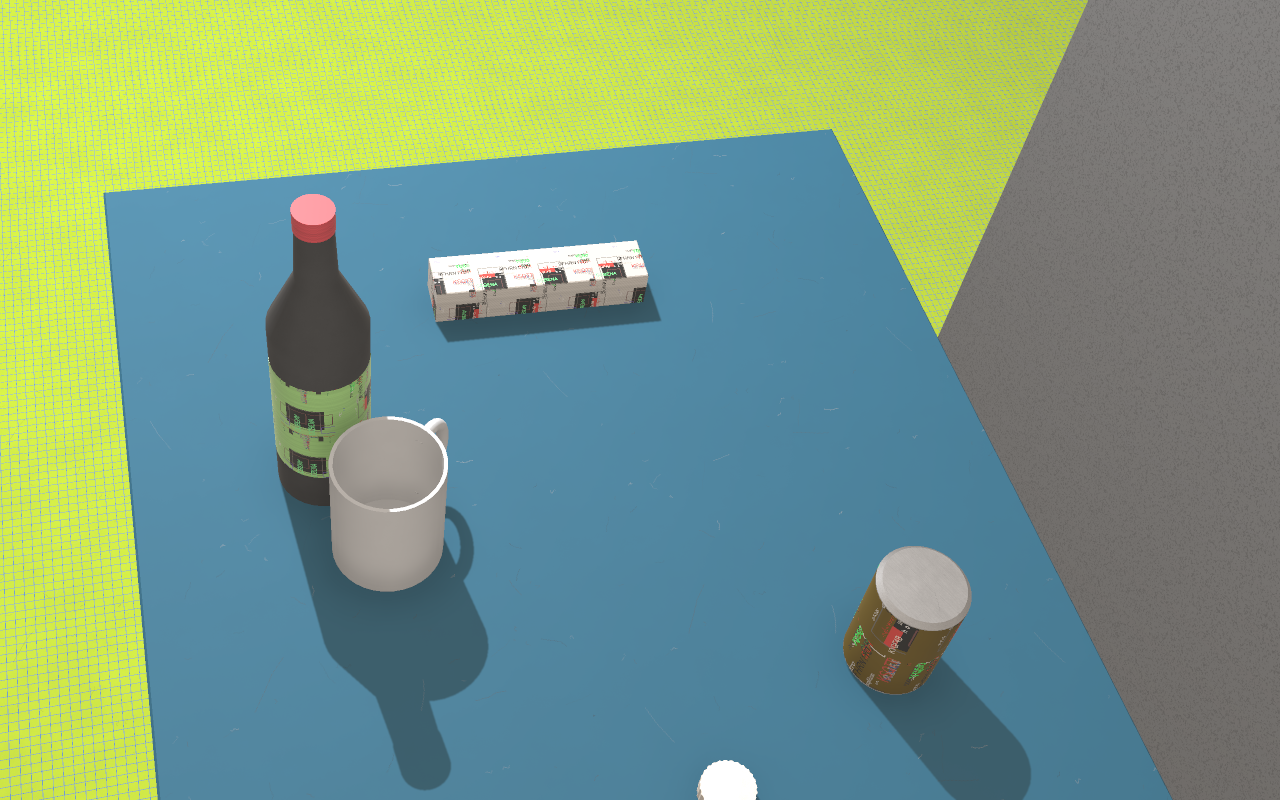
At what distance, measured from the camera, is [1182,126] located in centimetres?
145.3

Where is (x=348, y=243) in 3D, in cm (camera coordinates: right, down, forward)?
(-27.4, -14.7, 140.5)

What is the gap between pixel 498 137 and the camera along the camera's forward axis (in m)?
2.418

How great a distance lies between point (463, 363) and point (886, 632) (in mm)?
453

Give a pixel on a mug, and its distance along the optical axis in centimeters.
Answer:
[389, 480], 120.8 centimeters

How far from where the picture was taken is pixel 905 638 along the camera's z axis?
1.115m

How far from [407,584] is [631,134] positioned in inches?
56.06

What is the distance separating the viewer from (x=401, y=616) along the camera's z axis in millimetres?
1168

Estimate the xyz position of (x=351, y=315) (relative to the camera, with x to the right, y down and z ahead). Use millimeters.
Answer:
(-208, -61, 1078)

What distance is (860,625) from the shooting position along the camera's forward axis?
1155 mm

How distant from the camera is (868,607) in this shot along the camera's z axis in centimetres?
113.6

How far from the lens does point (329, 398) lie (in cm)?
111.3

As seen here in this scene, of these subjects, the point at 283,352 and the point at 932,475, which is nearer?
the point at 283,352

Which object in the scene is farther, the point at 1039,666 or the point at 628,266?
the point at 628,266

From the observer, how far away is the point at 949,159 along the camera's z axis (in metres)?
2.538

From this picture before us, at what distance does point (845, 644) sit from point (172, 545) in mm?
540

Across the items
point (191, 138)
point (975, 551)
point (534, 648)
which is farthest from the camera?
point (191, 138)

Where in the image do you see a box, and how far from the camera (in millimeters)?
[536, 280], 1357 millimeters

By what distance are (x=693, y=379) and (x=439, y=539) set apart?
1.003 feet
